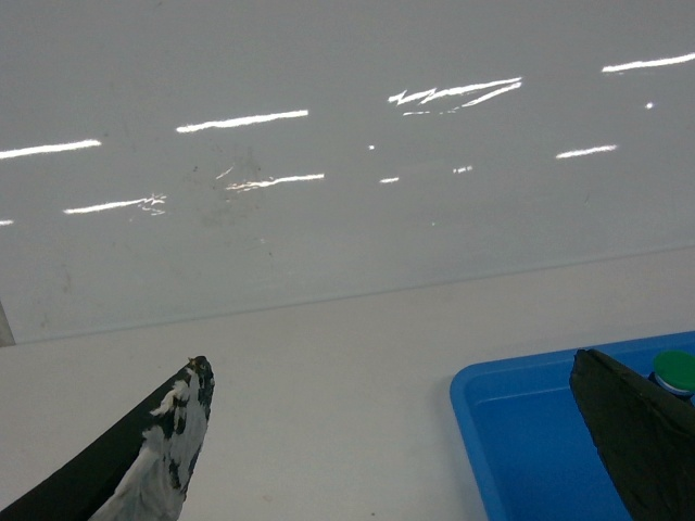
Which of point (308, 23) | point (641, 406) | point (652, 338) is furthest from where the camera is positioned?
point (308, 23)

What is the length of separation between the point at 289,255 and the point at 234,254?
2.80 inches

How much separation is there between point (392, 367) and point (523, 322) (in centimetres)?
16.4

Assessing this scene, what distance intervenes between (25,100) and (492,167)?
56.0 centimetres

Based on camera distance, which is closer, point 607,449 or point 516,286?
point 607,449

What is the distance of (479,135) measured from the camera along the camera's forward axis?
54.1 centimetres

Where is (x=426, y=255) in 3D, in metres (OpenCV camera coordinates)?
(0.093, -0.022, 0.578)

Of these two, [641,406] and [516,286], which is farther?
[516,286]

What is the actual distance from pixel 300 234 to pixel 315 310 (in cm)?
10.0

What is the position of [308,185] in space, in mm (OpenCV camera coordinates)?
(-59, -109, 548)

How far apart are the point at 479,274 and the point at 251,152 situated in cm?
33.4

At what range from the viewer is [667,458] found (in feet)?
0.244

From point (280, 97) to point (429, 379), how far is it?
0.366 metres

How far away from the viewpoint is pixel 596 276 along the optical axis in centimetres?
55.4

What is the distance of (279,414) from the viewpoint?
0.440m

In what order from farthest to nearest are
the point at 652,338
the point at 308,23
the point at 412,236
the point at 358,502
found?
the point at 412,236, the point at 308,23, the point at 652,338, the point at 358,502

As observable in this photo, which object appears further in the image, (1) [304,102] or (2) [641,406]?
(1) [304,102]

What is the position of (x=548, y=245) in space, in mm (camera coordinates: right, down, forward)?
(259, -35, 583)

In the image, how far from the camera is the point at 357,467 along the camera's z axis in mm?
385

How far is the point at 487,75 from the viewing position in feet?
1.715

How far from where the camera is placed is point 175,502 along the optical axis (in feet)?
0.266

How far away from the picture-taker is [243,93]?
514 millimetres

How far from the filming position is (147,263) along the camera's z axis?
0.561 metres
